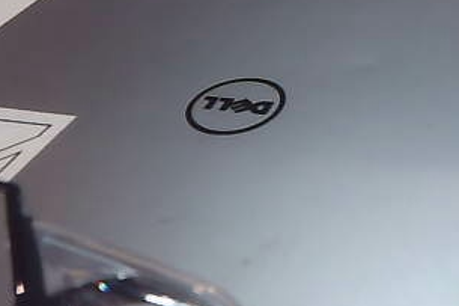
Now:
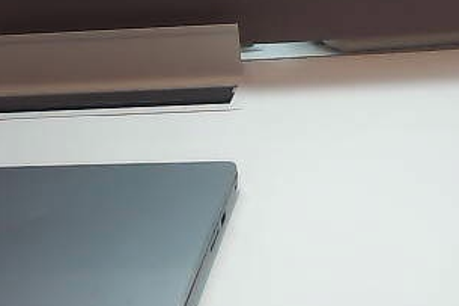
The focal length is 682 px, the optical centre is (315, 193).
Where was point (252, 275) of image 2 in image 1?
out of view
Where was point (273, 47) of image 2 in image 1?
out of view
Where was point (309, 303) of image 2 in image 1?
out of view
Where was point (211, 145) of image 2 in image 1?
out of view
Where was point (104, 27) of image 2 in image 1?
out of view
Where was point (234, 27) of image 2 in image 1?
out of view
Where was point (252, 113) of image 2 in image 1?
out of view
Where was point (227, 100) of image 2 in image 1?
out of view
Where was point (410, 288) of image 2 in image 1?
out of view
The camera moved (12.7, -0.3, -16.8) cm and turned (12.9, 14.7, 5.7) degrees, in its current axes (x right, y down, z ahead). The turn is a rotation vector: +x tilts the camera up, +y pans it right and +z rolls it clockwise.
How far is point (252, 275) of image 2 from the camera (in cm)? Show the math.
Match in image 1: out of view, so can't triangulate
Depth by eye ≈ 41.1 cm
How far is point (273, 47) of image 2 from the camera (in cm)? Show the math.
Match in image 1: out of view, so can't triangulate
Depth by eye ≈ 81.8 cm
